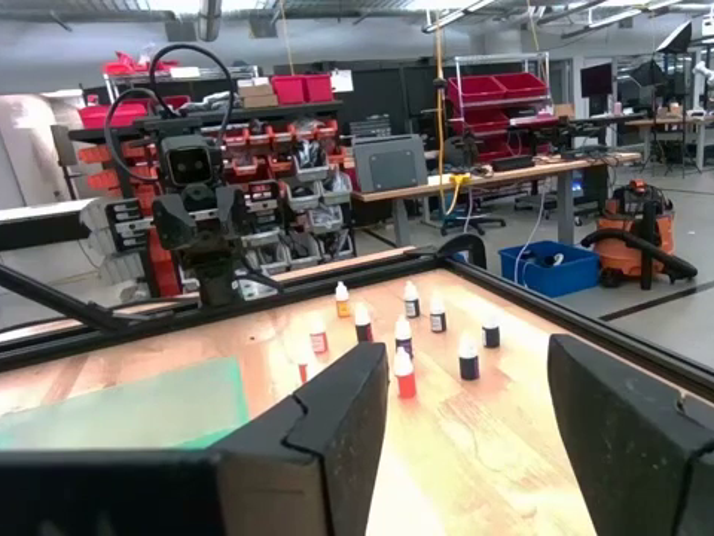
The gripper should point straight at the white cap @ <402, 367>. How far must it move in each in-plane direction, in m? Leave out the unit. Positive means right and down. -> [-0.031, +0.188]
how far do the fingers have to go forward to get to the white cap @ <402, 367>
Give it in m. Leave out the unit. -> 0.295
